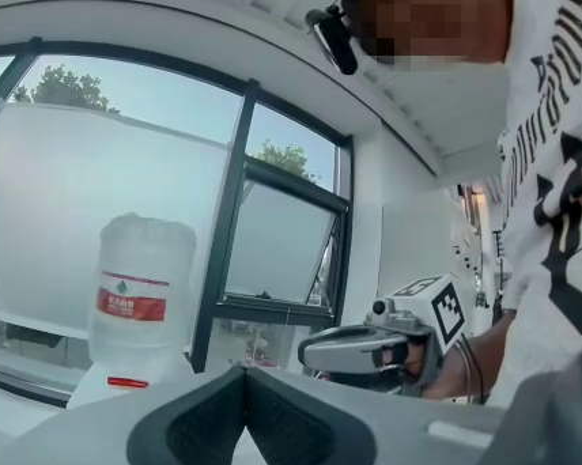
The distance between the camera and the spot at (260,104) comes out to 1.4 metres.
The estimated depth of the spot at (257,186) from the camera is 1.3 metres.
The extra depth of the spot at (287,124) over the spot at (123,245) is 1.2 metres.
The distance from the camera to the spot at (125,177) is 0.9 metres.
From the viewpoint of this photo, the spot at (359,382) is 0.2 metres away.
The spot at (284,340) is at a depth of 1.4 metres.
